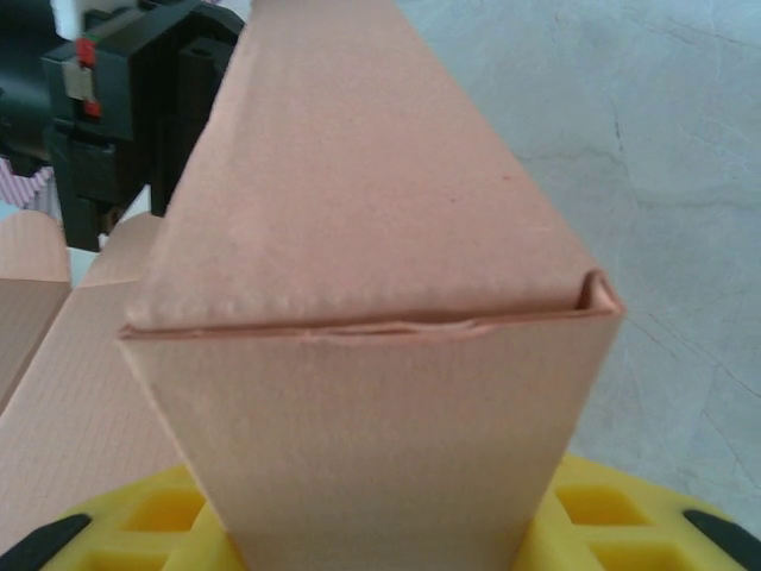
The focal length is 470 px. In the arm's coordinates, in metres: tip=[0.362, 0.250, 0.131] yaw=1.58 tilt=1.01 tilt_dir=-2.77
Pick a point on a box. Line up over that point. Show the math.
Box: pixel (357, 357)
Going straight down, the gripper lands at: (529, 489)
Offset right in the image ≈ 0.025 m (as if seen from straight overhead; perspective puts the point's pixel left of the landing spot)
Offset up in the image ≈ 0.004 m
Image right, in the arm's axes = (cos(yaw), sin(yaw)) = (cos(1.58), sin(1.58)) = (-0.009, 1.000)
Image up, in the arm's axes = (-sin(yaw), cos(yaw)) = (-1.000, -0.009)
Move = offset right × image right + offset up × image up = 0.025 × (-0.009, 1.000) + 0.004 × (-1.000, -0.009) = (-0.004, 0.025) m
New position = tip + move = (0.362, 0.250) + (-0.004, 0.025) = (0.358, 0.275) m
Distance to move = √((-0.004)² + 0.025²) = 0.025 m
Lined up to begin with (within 0.02 m)? 0.025 ≥ 0.02, so no
